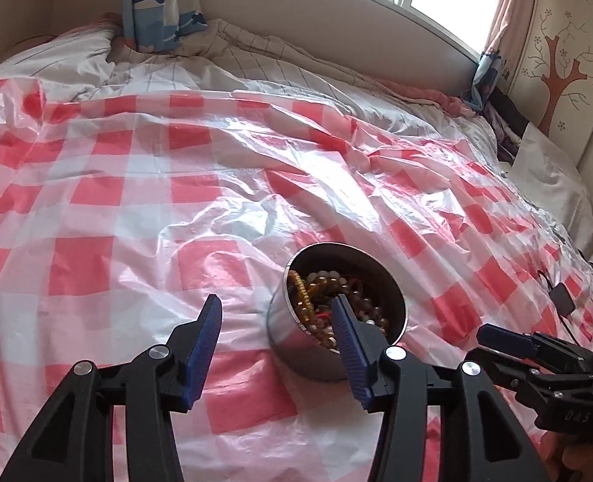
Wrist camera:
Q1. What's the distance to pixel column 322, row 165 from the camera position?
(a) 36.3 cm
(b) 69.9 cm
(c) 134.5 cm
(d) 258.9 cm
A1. (a)

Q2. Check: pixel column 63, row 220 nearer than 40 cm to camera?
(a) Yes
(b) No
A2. (a)

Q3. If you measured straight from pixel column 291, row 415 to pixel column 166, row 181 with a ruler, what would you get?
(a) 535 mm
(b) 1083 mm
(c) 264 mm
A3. (c)

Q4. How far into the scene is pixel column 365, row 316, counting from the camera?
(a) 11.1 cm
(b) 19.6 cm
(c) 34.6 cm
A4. (b)

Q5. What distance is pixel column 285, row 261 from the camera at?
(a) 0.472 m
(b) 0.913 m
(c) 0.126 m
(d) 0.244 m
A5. (d)

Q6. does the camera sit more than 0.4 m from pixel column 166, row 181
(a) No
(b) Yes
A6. (a)

